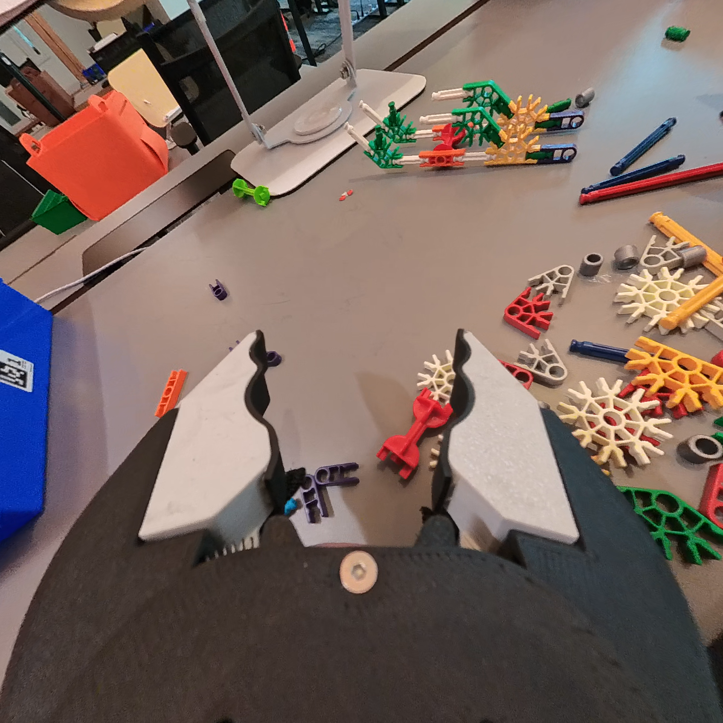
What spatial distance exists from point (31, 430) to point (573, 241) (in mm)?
424

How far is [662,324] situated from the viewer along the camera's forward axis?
0.141m

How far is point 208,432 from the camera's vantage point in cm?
8.0

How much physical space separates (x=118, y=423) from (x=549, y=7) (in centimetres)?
60.5

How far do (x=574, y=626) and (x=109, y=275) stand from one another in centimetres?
50.3

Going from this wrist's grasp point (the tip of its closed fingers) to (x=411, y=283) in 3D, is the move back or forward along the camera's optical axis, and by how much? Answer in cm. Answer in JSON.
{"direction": "forward", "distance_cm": 6.1}

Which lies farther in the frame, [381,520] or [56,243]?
[56,243]

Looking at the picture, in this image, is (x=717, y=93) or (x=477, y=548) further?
(x=717, y=93)

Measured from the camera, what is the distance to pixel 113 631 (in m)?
0.046

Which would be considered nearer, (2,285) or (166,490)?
(166,490)

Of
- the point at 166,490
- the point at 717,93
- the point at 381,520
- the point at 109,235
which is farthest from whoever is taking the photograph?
the point at 109,235

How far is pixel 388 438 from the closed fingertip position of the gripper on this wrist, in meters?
0.061

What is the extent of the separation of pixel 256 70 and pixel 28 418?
1338 millimetres

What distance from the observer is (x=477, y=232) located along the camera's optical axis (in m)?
0.215

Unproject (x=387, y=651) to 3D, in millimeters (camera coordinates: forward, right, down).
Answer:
(41, 4, 39)

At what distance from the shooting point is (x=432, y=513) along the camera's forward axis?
14.0 centimetres

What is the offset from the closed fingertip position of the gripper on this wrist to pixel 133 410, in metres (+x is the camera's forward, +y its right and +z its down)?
(0.088, -0.181, 0.054)

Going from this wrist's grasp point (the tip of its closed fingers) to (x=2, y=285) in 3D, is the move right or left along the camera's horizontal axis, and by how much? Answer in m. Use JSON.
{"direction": "left", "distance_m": 0.378}

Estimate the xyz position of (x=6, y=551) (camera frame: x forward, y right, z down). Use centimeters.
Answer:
(21.1, -24.7, 13.3)

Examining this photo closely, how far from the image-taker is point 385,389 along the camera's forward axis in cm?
18.0

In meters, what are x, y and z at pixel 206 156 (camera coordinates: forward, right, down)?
(0.458, -0.234, -0.310)

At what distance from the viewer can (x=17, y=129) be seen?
3.542 meters

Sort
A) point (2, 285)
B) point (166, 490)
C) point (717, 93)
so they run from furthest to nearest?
1. point (2, 285)
2. point (717, 93)
3. point (166, 490)

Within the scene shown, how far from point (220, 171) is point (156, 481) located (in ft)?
1.550

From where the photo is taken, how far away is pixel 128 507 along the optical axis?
0.062 metres

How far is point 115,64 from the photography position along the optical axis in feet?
7.590

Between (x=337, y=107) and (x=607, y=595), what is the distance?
0.464 m
